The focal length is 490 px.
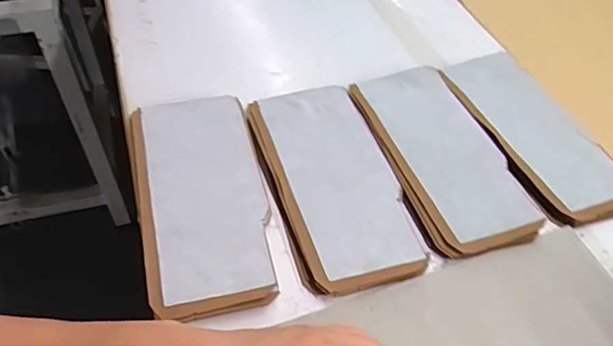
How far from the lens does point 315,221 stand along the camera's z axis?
0.422 m

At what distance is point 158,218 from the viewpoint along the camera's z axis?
40.8 cm

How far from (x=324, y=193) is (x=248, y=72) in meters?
0.193

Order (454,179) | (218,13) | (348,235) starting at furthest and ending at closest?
(218,13), (454,179), (348,235)

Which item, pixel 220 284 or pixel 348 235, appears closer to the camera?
pixel 220 284

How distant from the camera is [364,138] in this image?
1.577 ft

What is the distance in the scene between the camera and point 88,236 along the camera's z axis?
46.35 inches

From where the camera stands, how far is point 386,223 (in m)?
0.420

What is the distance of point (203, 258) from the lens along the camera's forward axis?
1.270ft

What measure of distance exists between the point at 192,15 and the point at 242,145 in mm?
233

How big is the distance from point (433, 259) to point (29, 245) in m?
1.042

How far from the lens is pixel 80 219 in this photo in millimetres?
1155

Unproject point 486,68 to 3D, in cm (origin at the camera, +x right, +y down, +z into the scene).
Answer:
(20.4, -11.8, 55.9)

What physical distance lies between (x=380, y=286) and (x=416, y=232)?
0.062 meters

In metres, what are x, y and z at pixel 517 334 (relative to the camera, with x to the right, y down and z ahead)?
(0.159, 0.121, 0.370)

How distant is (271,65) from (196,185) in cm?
19.7

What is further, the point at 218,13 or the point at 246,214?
the point at 218,13

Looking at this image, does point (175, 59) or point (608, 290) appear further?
point (175, 59)

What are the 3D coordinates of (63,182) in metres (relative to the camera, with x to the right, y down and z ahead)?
(-0.615, 0.023, 1.243)

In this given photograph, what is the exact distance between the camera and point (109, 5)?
600 mm

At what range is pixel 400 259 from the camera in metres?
0.397

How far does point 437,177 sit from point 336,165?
0.094 meters

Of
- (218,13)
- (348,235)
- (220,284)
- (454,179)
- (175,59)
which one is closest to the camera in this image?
(220,284)
